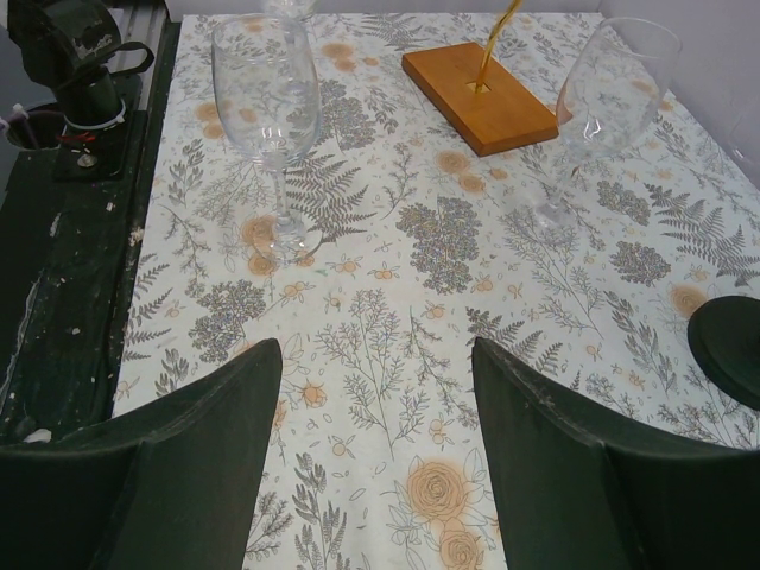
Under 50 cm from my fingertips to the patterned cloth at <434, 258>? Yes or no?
Yes.
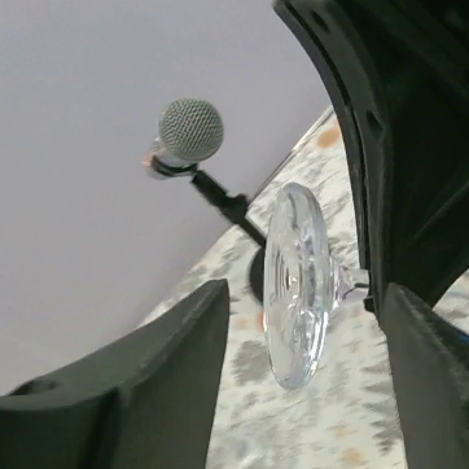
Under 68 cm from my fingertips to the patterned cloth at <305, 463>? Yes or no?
Yes.
